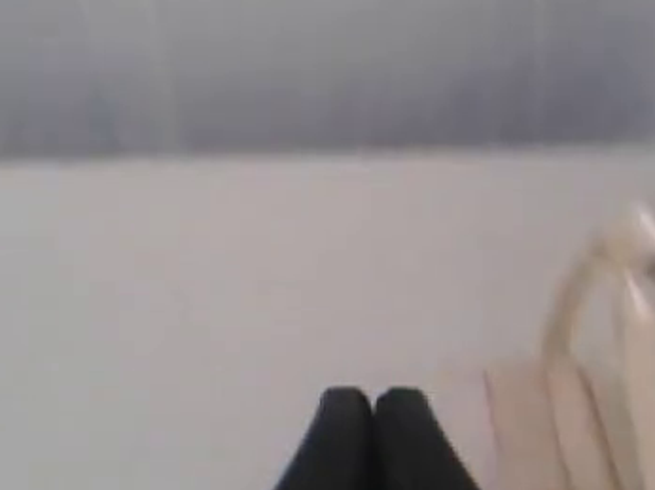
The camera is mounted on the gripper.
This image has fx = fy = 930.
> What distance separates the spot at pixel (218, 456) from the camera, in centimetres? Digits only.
51.4
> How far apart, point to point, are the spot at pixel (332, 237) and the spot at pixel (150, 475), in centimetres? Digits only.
21.3
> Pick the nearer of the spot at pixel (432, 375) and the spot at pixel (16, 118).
spot at pixel (432, 375)
